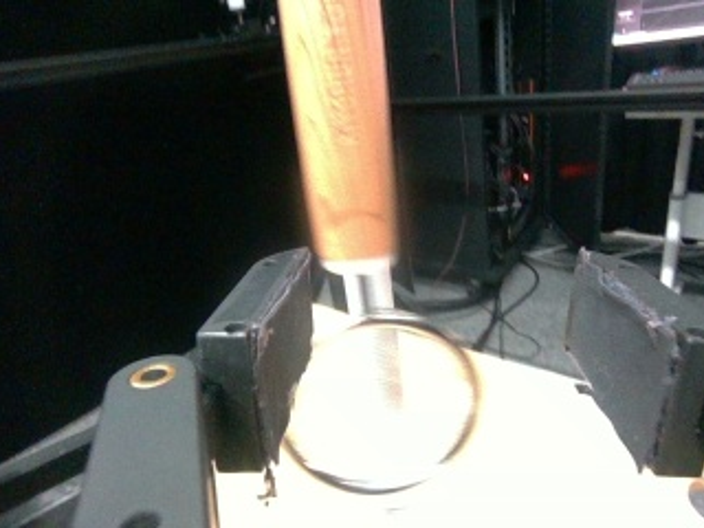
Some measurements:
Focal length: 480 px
Report the depth value at the spot at pixel (34, 379). Answer in a sentence. -> From the lens, the spot at pixel (34, 379) is about 1.06 m away.
The spot at pixel (14, 27) and the spot at pixel (625, 56): which of them is farther from the lens? Answer in a sentence. -> Of the spot at pixel (14, 27) and the spot at pixel (625, 56), the camera is farther from the spot at pixel (625, 56).
Distance between the spot at pixel (185, 260) and the spot at pixel (144, 73) please
Answer in a sentence. -> As the crow flies, the spot at pixel (185, 260) to the spot at pixel (144, 73) is 0.46 m.
How far is the spot at pixel (227, 82) from where the picture was taken? Answer in a sentence. -> The camera's distance to the spot at pixel (227, 82) comes out to 1.32 m.
Which is nearest the camera out of the spot at pixel (144, 73) and the spot at pixel (443, 40)? Answer in a sentence. -> Depth-wise, of the spot at pixel (144, 73) and the spot at pixel (443, 40), the nearer is the spot at pixel (144, 73).
Range to the spot at pixel (185, 260)? Answer in a sentence. -> The distance from the camera to the spot at pixel (185, 260) is 1.29 m.
